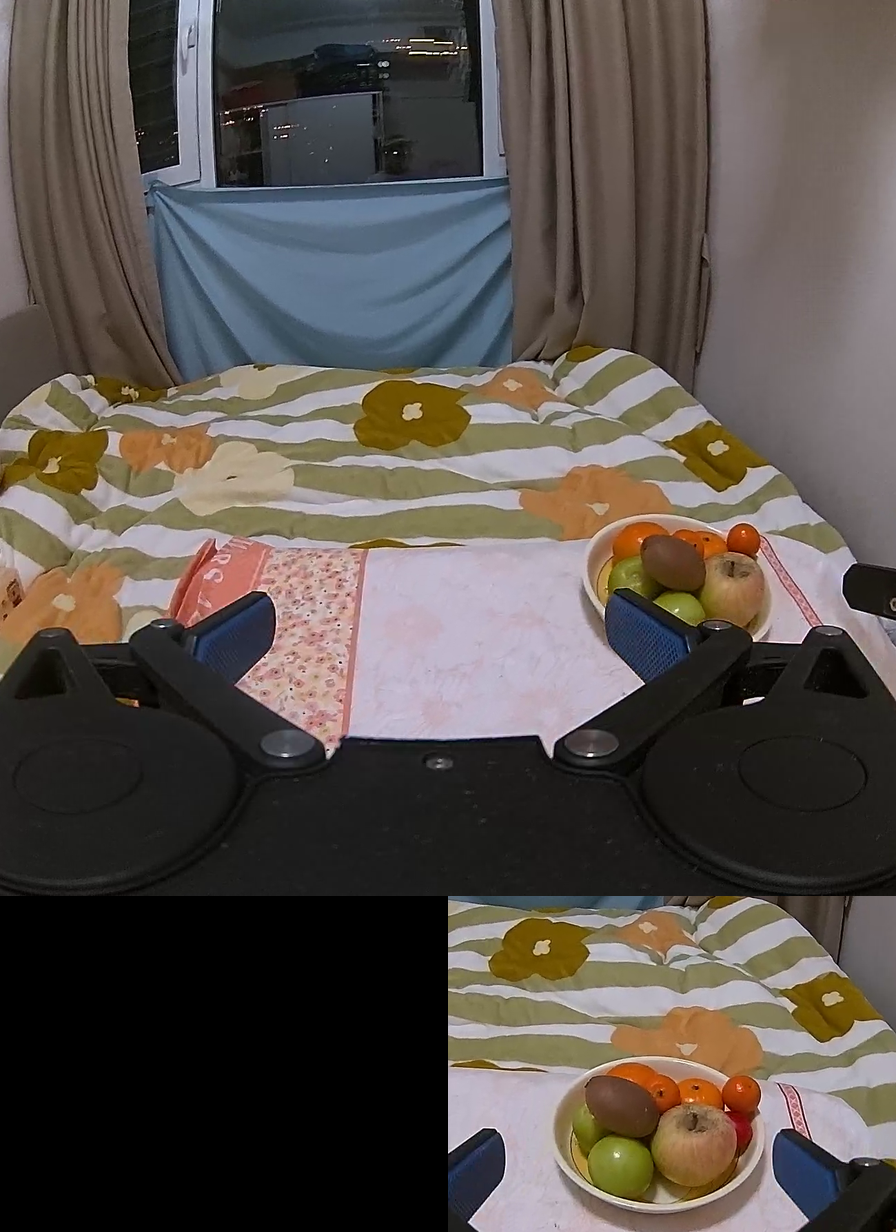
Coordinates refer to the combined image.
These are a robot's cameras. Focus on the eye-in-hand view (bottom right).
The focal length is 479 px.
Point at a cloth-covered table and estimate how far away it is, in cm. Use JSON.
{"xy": [533, 1205], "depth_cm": 38.9}
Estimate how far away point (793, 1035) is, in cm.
90.6
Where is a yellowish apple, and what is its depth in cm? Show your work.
Location: (695, 1146)
Endpoints: (650, 1145), (736, 1145)
Size in the image = 736 − 650 = 86 px
True size ≈ 7.1 cm
Depth = focal length × true size / size in the image = 479 × 7.1 / 86 = 39.5 cm
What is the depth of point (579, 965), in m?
1.059
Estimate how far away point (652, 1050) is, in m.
0.878
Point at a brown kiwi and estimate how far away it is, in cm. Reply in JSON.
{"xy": [621, 1106], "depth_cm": 38.3}
